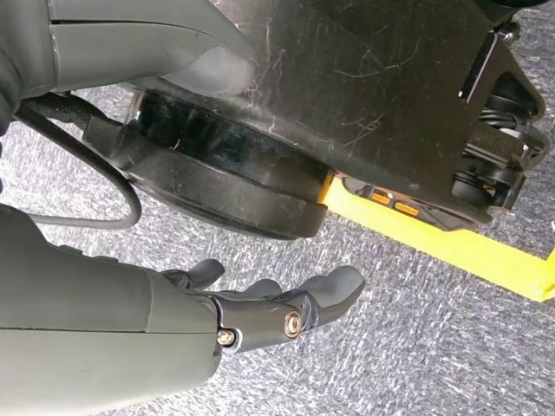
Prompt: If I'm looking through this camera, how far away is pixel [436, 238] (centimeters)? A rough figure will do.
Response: 55 cm

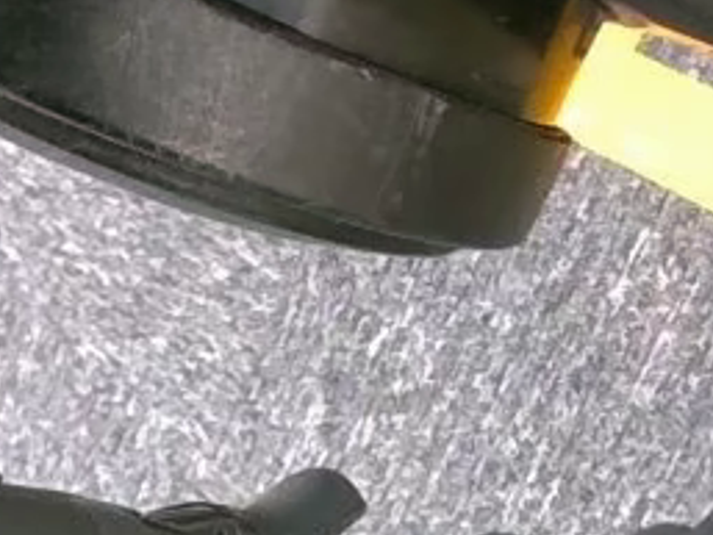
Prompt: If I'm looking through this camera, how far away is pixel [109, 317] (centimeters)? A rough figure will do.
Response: 76 cm

